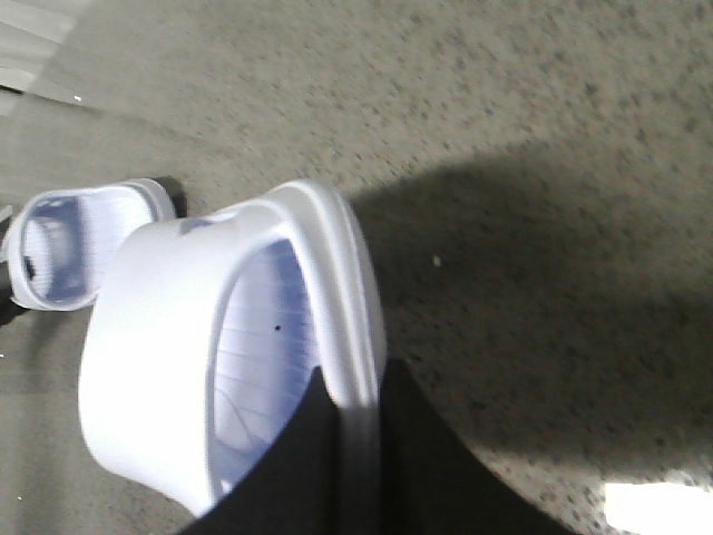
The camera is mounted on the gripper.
the surface at (558, 186) z-depth (centimeters): 18.4
the surface at (314, 291) camera distance (centimeters): 10.5
the surface at (394, 168) z-depth (centimeters): 24.3
how much farther the surface at (17, 46) is than the surface at (398, 451) (centimeters): 65.3
camera range to the surface at (245, 505) (centimeters): 6.7
